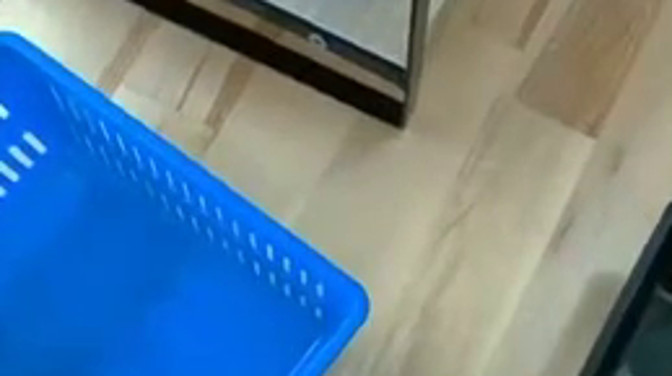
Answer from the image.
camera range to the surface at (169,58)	36.5 cm.
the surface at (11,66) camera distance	30.8 cm.
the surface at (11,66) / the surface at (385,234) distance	14.0 cm.
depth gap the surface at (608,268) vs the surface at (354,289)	5.8 cm.
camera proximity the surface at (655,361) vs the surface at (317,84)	The surface at (655,361).
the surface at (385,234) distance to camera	33.3 cm.
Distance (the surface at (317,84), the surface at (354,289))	11.6 cm.
